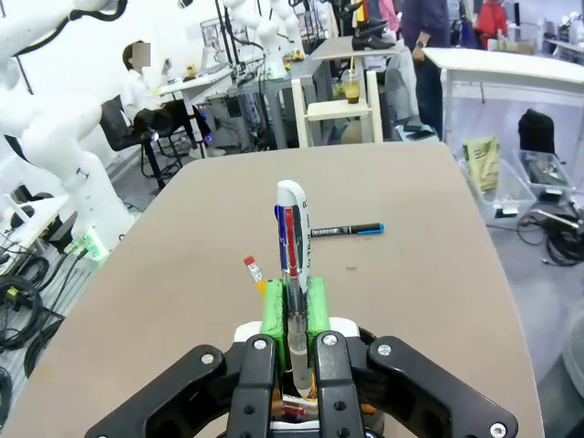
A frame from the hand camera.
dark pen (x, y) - column 345, row 230
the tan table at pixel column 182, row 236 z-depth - 1.7 ft.
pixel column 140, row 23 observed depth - 9.0 ft.
